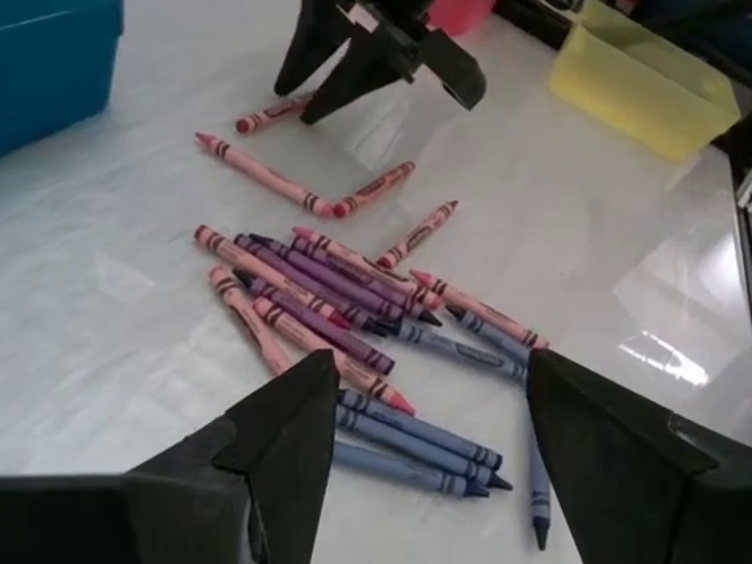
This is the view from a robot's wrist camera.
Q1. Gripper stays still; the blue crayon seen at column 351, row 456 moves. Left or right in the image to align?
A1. Right

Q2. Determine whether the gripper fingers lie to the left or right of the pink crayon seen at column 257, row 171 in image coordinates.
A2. Right

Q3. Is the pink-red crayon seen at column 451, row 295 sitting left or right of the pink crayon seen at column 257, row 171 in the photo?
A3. Right

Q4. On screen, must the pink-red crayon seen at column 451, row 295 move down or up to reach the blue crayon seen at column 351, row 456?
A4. Down

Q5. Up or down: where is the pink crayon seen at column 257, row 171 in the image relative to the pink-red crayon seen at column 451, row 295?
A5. Up

